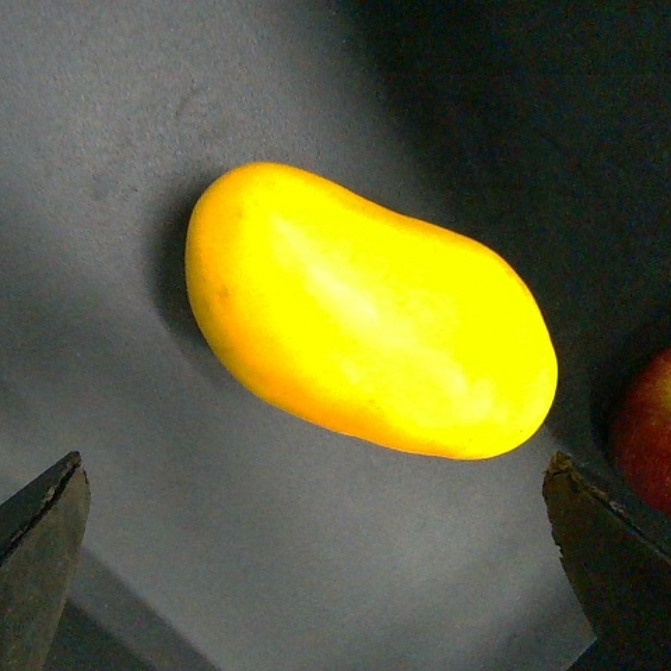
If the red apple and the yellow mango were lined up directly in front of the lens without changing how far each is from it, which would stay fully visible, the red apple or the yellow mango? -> the yellow mango
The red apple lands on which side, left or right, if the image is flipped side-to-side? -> left
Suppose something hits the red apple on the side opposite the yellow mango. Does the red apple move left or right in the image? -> left
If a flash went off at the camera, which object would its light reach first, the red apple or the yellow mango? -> the yellow mango
